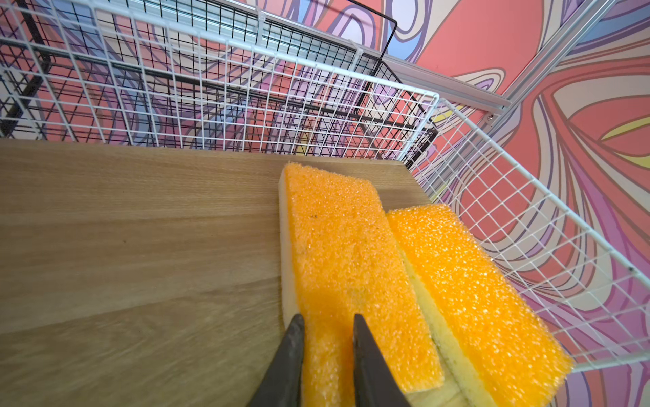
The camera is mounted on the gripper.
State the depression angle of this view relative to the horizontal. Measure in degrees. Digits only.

43

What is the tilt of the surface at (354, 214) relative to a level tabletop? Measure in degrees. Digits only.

4

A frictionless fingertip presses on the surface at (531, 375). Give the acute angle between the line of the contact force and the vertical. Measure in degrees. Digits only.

4

